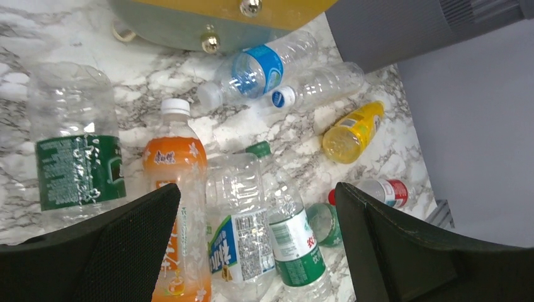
<question>In metres, how far is the green label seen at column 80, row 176 from the fingertips along x, y and z, given camera axes x forward, y left, z up? Positive values mean it lies in that axis's positive direction from the fingertips.</question>
<answer>(0.060, 0.138, 0.001)</answer>
<question>hey, could you tell me where the yellow bottle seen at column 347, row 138 is compared to the gripper's fingertips? i'd like x, y, z in metres, with the camera's axes being x forward, y left, z up.</question>
<answer>(0.303, -0.137, 0.046)</answer>
